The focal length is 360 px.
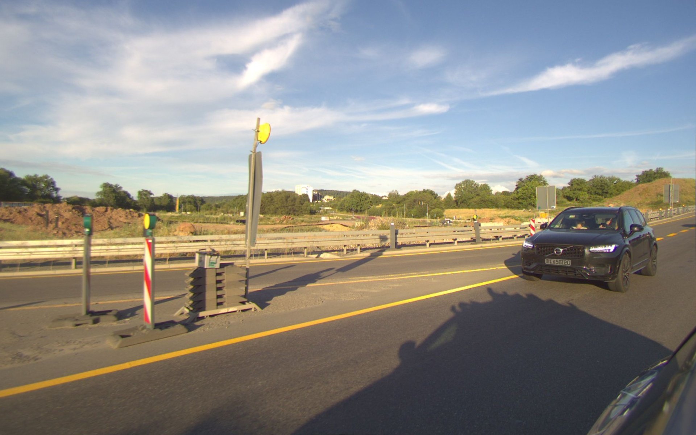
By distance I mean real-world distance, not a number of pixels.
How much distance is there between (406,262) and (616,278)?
5.80 m

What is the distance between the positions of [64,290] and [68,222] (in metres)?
54.6

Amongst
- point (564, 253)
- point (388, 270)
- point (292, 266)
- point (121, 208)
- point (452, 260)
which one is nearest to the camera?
point (564, 253)

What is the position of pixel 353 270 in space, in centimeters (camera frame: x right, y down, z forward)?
(30, 156, 1017)

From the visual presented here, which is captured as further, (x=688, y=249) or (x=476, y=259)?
(x=688, y=249)

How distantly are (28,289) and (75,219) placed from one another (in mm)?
54336

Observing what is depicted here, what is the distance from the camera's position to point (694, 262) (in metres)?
11.3

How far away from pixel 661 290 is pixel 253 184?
8.18m

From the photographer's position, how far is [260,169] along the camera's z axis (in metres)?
5.97

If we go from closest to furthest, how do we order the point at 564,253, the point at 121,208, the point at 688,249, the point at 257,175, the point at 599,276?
the point at 257,175 → the point at 599,276 → the point at 564,253 → the point at 688,249 → the point at 121,208

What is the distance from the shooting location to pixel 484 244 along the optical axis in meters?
17.9

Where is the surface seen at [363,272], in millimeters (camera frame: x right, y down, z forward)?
(555, 1539, 9753)

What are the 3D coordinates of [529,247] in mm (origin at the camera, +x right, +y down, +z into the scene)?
(4202, 736, 8110)

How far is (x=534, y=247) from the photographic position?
26.4 ft

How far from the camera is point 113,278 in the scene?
30.4 ft

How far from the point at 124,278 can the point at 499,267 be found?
33.3 ft

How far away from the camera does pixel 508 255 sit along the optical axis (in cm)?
1357

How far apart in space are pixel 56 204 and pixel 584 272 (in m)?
74.2

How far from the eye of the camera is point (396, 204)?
884 inches

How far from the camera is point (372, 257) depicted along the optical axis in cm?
1307

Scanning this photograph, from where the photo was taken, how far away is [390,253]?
14.8m

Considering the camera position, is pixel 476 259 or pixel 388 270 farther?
pixel 476 259

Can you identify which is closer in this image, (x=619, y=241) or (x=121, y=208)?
(x=619, y=241)
